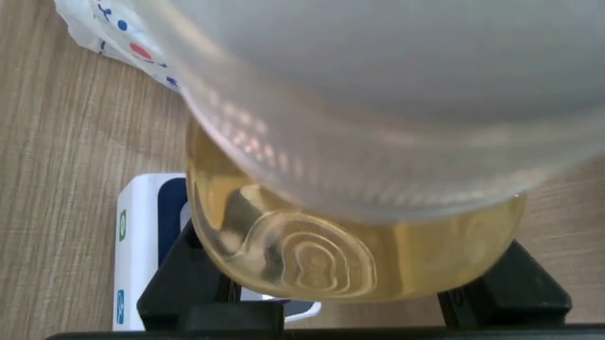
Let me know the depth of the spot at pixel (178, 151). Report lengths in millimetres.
240 mm from the camera.
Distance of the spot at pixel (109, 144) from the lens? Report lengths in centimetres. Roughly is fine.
21 cm, roughly.
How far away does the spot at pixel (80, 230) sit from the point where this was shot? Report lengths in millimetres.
Roughly 188 mm from the viewpoint.
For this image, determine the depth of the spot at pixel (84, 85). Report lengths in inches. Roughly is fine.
Close to 9 in.
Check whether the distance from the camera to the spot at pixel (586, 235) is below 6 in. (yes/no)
No
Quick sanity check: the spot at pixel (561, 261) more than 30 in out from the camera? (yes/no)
No
